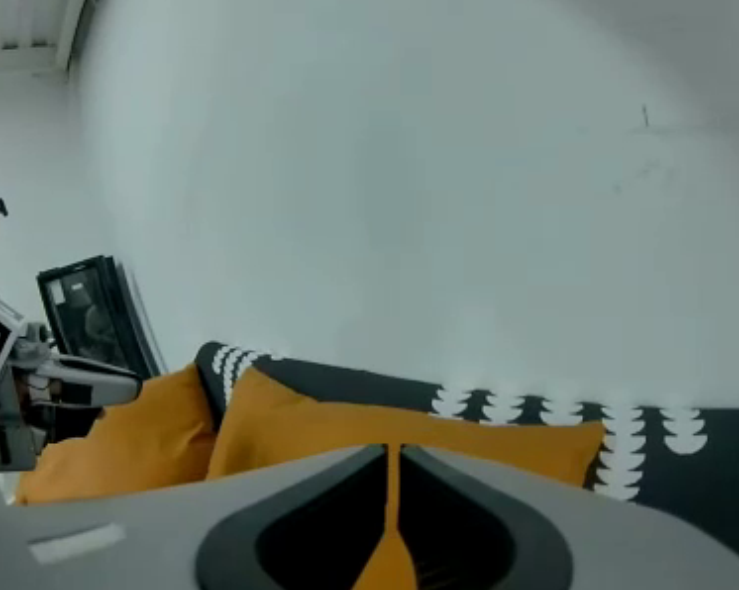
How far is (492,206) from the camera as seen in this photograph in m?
0.295

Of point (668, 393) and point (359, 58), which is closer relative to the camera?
point (668, 393)

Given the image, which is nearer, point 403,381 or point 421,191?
point 421,191

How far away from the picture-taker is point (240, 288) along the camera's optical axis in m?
0.645

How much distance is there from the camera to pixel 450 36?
26.4 centimetres

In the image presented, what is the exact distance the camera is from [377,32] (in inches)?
12.16

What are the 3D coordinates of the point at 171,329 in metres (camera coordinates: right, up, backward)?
(-0.785, -0.129, -1.082)

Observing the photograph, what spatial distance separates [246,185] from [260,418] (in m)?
0.411

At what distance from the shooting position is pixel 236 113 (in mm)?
501

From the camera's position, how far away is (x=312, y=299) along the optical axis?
1.665 ft

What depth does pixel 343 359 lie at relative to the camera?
50.1 cm

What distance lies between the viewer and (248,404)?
0.445m

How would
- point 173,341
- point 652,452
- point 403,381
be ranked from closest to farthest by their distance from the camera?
point 652,452, point 403,381, point 173,341

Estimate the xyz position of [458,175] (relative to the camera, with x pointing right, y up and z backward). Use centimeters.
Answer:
(9.6, 13.2, -30.7)

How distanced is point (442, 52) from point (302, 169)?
0.840ft

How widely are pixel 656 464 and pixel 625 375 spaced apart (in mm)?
99

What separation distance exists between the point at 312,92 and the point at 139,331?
160.8cm

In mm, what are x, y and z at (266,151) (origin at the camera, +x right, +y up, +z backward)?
(-177, 244, -478)

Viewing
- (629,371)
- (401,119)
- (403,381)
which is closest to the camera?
(629,371)

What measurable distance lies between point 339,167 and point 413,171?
11.4 centimetres

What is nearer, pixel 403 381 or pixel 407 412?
pixel 407 412

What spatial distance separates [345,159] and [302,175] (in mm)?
89

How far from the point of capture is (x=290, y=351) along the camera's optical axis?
1.950 feet
